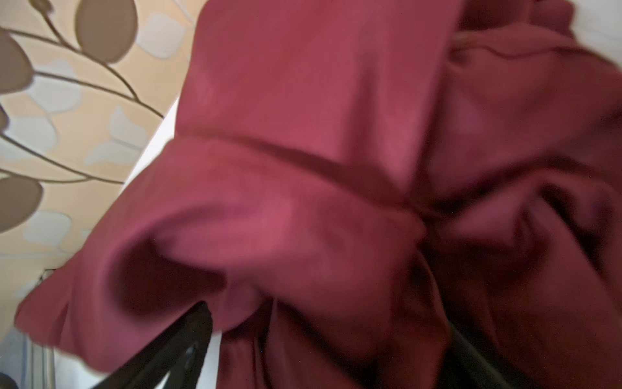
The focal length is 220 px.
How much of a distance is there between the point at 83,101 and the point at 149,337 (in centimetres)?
40.0

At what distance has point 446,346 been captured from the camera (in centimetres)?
7.6

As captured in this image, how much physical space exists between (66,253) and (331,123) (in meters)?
0.581

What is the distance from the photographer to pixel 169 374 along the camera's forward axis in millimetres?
78

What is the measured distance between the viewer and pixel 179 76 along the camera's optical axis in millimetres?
385

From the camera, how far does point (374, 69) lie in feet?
0.236

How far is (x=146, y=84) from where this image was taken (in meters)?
0.362

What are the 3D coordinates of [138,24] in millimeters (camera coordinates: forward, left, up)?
(321, 264, 228)

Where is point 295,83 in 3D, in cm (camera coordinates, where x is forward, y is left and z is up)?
(8.5, 0.8, 3.8)

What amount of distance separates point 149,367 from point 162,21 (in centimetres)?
44.5

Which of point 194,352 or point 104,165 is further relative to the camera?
point 104,165

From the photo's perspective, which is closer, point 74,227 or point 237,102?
point 237,102

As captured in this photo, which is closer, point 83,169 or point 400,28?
point 400,28

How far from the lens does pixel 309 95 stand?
0.264 feet

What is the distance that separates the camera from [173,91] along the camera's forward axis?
389mm

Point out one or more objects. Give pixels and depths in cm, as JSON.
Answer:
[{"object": "cloth", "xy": [303, 101], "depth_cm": 8.1}]

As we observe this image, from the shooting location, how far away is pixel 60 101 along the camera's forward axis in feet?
1.025
